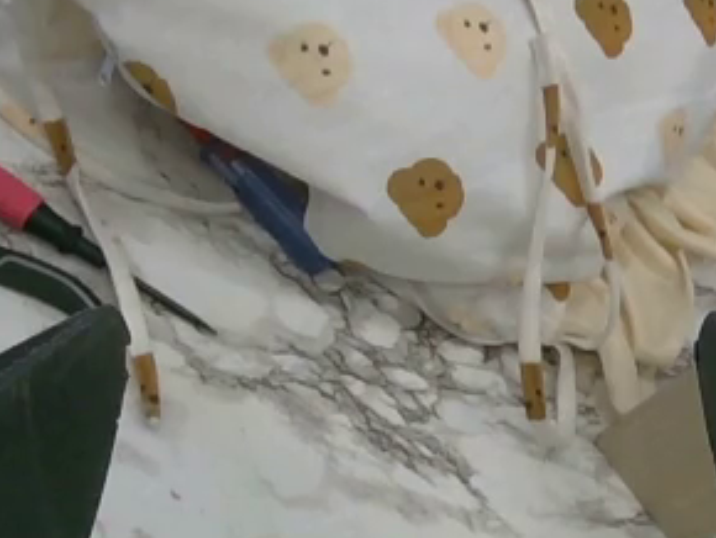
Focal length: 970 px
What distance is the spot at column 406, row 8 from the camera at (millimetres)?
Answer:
455 millimetres
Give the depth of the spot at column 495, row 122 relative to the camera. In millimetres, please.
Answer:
466 millimetres
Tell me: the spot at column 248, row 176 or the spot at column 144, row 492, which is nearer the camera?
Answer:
the spot at column 144, row 492
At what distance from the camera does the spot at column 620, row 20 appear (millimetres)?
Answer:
501 millimetres
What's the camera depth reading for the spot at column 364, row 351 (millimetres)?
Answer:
526 millimetres
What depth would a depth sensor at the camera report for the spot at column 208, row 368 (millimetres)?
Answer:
497 millimetres
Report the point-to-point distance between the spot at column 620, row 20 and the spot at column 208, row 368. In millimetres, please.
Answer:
281 millimetres
